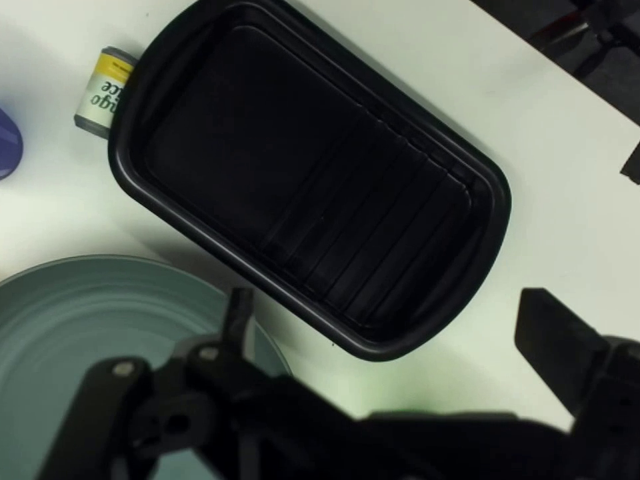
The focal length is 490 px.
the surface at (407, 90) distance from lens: 13.5 inches
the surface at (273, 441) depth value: 3.4 inches
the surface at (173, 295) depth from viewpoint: 12.6 inches
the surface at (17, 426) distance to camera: 12.9 inches
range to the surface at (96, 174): 13.0 inches
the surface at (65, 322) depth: 12.8 inches
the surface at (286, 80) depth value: 13.1 inches
